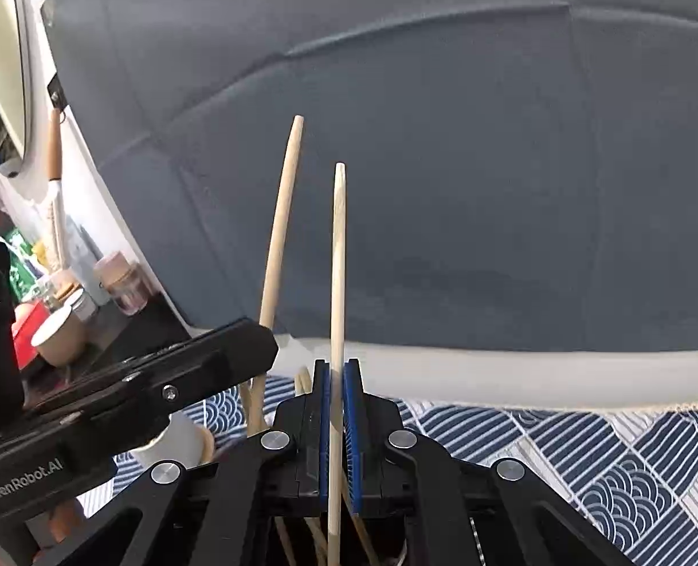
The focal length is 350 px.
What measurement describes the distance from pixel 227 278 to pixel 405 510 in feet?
1.374

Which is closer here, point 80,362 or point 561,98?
point 561,98

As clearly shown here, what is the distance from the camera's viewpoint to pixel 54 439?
0.058m

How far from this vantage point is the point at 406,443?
0.079 m

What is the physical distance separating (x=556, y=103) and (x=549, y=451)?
10.71 inches

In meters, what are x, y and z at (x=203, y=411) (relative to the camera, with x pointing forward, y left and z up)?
(0.393, 0.180, -0.161)

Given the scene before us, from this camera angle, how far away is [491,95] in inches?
7.88

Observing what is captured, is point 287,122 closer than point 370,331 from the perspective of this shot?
Yes

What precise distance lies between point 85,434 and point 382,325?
0.335 meters

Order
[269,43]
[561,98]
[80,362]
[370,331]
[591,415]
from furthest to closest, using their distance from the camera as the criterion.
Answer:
[80,362]
[370,331]
[591,415]
[269,43]
[561,98]

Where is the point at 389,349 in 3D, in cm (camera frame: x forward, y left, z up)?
(40.5, -4.7, -7.7)

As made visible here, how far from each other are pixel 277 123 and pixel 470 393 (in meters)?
0.327

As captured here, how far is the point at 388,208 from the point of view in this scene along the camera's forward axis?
0.290 meters

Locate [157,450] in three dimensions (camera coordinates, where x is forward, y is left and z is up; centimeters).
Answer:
(27.5, 18.2, -16.2)

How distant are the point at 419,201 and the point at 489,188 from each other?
0.058m

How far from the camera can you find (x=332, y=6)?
195 millimetres

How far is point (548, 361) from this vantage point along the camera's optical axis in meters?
0.323

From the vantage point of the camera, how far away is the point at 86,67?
29.7 cm

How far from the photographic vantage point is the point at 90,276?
56.3 cm

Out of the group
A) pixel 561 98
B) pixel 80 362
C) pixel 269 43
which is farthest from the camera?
pixel 80 362

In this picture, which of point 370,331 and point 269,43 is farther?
point 370,331

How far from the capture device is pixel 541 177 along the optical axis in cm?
22.1

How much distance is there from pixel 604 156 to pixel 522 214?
0.082 meters
